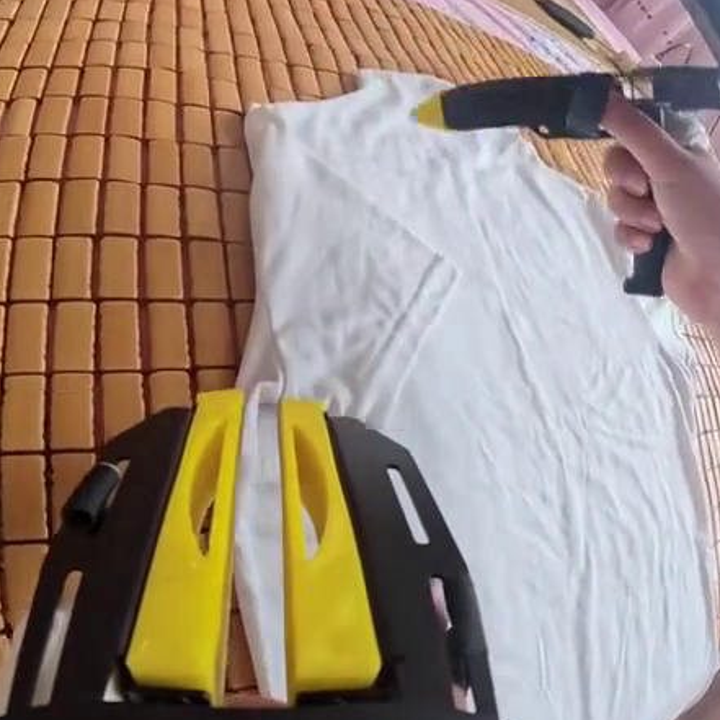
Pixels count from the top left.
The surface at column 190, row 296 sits 251 millimetres from the camera.
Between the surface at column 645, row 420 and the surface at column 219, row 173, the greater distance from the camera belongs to the surface at column 645, row 420.
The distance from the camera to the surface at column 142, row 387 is 219 millimetres.
